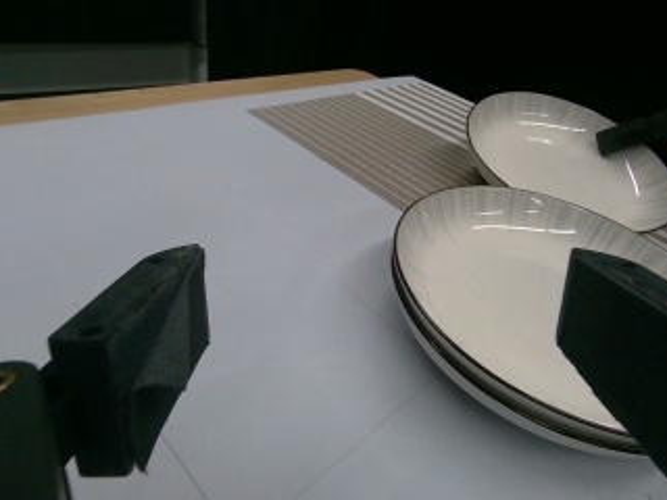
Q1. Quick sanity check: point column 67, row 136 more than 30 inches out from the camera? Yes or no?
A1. No

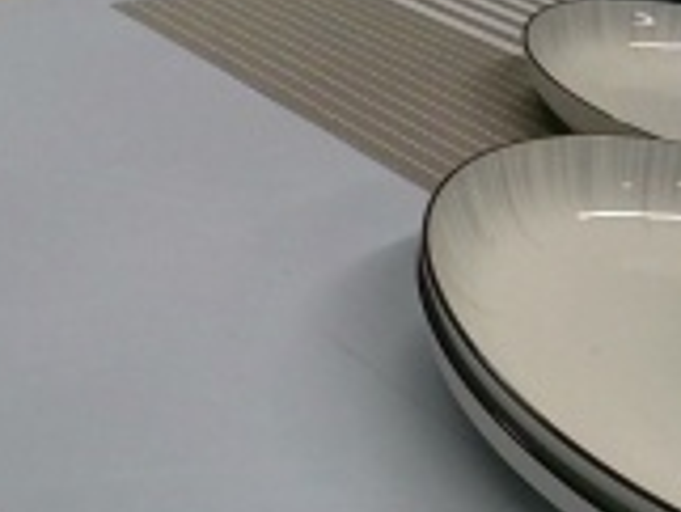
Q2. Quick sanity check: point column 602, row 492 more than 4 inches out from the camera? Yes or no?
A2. Yes

